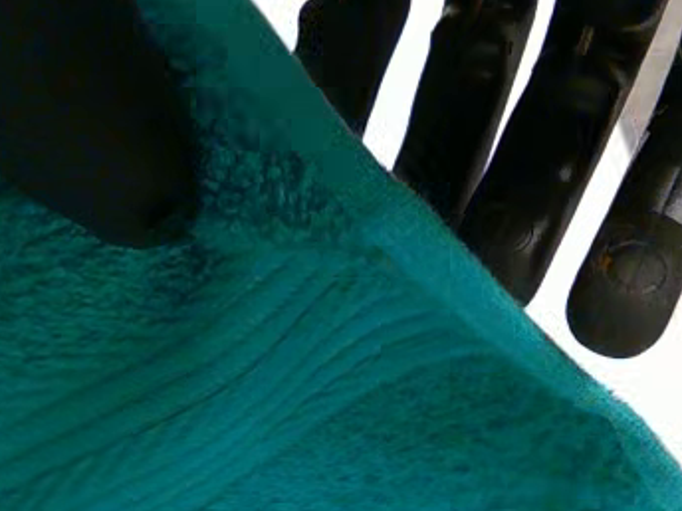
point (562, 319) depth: 16.5 in.
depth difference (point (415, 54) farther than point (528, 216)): 12.0 in.
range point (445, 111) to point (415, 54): 12.0 in.
